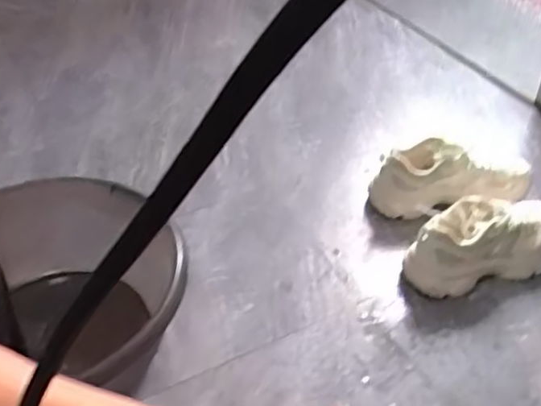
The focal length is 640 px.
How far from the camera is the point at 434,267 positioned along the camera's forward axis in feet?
3.014

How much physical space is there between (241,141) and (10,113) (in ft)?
1.780

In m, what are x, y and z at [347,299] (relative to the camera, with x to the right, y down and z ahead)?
(0.112, 0.141, 0.933)

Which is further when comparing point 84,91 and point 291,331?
point 84,91

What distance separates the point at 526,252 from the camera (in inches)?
37.75

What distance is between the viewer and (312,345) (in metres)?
0.859

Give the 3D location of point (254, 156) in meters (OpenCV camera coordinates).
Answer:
(-0.030, -0.087, 1.204)

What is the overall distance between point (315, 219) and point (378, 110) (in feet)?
1.169

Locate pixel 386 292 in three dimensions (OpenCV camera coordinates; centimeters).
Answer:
(19.2, 14.7, 105.4)

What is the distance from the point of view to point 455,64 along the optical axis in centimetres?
151.9

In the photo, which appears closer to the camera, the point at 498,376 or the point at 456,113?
the point at 498,376

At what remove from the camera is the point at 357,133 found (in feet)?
4.201

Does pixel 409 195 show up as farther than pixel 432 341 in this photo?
Yes

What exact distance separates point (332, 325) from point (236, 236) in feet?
0.794

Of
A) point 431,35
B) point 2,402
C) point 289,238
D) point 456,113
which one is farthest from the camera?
point 431,35

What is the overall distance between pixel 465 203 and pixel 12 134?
0.952 metres

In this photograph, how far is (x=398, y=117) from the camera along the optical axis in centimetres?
131.2

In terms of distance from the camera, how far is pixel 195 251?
1016 millimetres

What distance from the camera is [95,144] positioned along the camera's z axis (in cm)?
118.2

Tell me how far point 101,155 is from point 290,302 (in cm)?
48.9

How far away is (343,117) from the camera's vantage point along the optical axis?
1.311m

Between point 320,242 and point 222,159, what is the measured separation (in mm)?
273

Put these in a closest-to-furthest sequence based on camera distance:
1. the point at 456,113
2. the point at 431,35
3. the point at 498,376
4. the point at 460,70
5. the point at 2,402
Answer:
the point at 2,402
the point at 498,376
the point at 456,113
the point at 460,70
the point at 431,35
